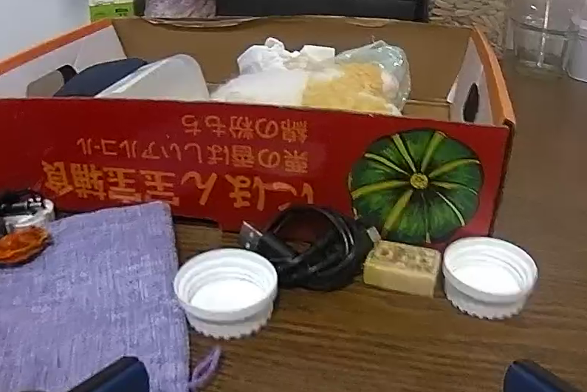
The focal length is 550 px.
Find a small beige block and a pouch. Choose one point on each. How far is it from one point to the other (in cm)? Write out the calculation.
Small beige block: pixel (403, 266), depth ≈ 23.8 cm
Pouch: pixel (77, 313), depth ≈ 21.2 cm
Gap in the image plane ≈ 13.9 cm
Depth gap = 23.8 - 21.2 = 2.6 cm
Distance = sqrt(gap in the image plane^2 + depth gap^2) = sqrt(13.9^2 + 2.6^2) = 14.1 cm
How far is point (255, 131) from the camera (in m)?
0.241
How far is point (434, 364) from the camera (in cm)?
20.6
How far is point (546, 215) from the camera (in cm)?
30.3
